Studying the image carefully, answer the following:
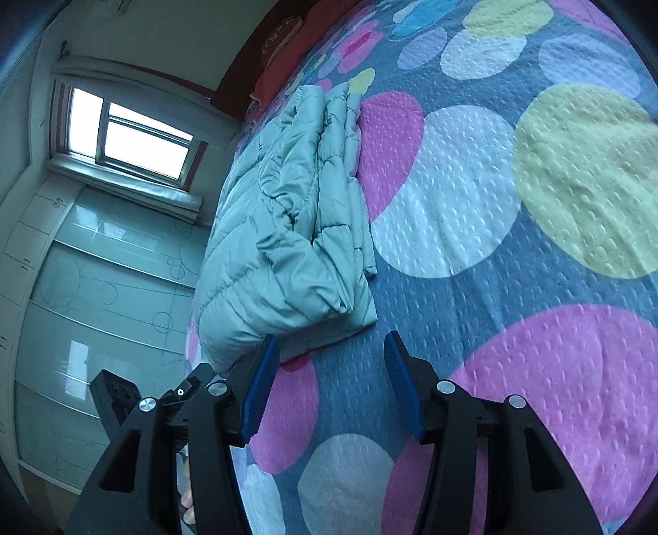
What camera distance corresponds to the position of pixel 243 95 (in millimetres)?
1370

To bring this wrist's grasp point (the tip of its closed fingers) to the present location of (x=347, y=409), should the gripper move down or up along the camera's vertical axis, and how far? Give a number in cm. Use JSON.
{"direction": "down", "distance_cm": 4.6}

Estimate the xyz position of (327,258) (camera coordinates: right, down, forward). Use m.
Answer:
(-0.003, -0.010, 0.133)

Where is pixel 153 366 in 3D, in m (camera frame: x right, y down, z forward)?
(-1.478, 0.737, 1.593)

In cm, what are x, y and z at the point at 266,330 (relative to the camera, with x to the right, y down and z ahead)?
(-3.7, 2.9, 13.4)

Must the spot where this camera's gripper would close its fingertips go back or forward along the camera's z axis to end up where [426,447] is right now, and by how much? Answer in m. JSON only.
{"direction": "back", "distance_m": 0.037}

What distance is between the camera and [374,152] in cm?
20.3

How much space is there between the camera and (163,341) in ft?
5.751

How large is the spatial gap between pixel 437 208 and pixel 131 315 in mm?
2359

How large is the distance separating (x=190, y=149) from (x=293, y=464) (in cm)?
247.9

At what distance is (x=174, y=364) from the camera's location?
68.00 inches

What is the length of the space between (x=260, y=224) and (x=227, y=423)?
111mm

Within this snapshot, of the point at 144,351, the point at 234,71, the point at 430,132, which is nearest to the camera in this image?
the point at 430,132

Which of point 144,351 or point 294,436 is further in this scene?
point 144,351

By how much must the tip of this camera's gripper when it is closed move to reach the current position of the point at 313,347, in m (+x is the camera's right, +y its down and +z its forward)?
(-0.015, 0.015, 0.049)

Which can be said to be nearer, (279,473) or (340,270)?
(340,270)

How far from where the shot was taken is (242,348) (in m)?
0.151

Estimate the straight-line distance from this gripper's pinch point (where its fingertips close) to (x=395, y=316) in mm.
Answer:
38

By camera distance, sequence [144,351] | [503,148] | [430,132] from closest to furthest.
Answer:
[503,148] < [430,132] < [144,351]

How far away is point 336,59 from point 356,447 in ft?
2.016

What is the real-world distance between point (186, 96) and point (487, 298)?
2108mm

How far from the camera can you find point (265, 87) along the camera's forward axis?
108.0cm

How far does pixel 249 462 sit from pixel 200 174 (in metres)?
2.405

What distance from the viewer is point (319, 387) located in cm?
16.9

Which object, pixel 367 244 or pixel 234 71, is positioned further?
pixel 234 71

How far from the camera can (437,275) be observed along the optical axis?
12.4cm

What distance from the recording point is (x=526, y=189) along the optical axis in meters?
0.088
